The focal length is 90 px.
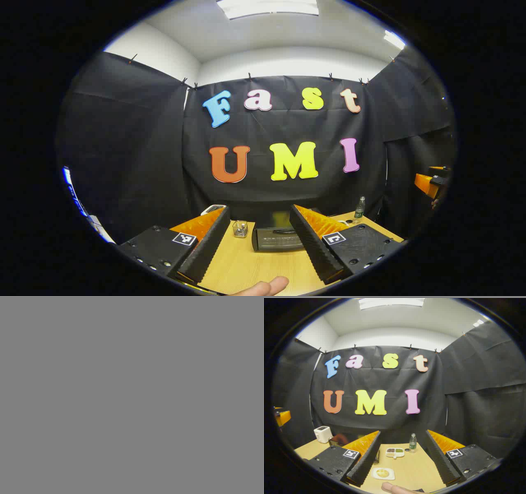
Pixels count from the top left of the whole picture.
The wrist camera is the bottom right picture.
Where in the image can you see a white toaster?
(323,434)

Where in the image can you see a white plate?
(375, 474)

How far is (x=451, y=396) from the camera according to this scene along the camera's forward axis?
2.755ft

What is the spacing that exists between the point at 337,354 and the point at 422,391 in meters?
1.336

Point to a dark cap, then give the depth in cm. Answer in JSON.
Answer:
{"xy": [406, 450], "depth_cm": 66.3}

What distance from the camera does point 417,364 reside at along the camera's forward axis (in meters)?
1.032

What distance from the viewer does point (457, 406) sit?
73.4cm

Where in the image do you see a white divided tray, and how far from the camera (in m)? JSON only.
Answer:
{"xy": [395, 452], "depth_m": 0.619}

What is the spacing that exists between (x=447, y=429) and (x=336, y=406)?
1364 mm

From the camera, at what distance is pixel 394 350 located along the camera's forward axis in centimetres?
105.8

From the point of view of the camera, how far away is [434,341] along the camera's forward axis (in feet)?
3.781

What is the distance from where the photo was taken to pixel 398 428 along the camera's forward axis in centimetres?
89.2

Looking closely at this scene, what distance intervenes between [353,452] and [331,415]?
106.6 centimetres

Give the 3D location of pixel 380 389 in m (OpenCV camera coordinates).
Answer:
(-0.161, -0.081, 0.967)

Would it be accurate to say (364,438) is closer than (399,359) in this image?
Yes

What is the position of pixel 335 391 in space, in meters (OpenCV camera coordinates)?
(-0.726, -0.065, 0.873)

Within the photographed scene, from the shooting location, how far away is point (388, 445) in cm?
77.4

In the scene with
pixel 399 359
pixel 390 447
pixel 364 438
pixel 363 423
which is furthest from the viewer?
pixel 399 359

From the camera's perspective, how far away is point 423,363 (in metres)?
1.040

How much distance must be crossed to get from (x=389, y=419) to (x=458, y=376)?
91.7 cm

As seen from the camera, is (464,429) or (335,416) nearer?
(464,429)
